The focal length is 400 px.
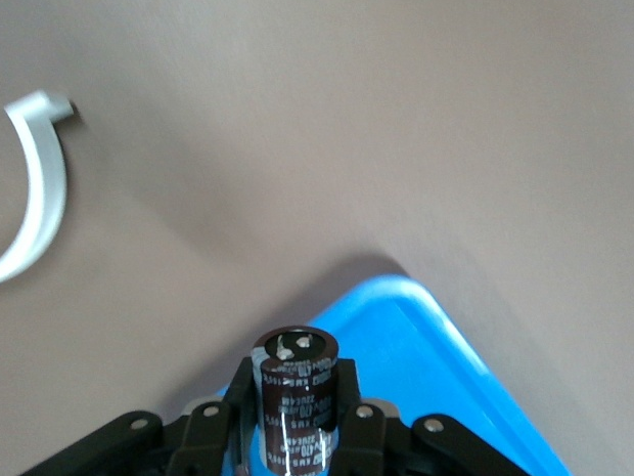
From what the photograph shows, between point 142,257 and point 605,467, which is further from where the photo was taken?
point 605,467

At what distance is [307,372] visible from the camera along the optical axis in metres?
0.12

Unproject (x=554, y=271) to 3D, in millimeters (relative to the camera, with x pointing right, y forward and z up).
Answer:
(182, 298, -26)

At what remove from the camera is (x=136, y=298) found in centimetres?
28.5

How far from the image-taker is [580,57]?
26.8 cm

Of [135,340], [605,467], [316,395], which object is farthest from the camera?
[605,467]

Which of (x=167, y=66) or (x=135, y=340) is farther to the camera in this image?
(x=135, y=340)

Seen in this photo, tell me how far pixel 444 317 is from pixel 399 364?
0.204 feet

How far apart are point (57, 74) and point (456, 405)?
14.55 inches

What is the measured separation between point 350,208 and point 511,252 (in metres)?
0.13

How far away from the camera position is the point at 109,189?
26.8cm

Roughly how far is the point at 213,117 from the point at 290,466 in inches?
8.35

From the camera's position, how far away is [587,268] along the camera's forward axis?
299mm

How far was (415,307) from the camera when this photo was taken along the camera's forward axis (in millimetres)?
270

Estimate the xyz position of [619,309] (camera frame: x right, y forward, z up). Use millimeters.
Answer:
(241, 308, -57)

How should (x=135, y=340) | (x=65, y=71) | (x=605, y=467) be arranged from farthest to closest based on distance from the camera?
(x=605, y=467)
(x=135, y=340)
(x=65, y=71)

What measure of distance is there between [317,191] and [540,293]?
0.19 metres

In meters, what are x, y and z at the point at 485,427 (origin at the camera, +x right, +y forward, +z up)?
(0.138, 0.317, -0.155)

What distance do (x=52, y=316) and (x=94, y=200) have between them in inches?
3.65

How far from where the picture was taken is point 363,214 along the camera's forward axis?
0.28 metres

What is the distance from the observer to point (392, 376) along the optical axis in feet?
1.00

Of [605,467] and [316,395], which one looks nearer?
[316,395]

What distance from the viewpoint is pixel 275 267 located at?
28.6 cm
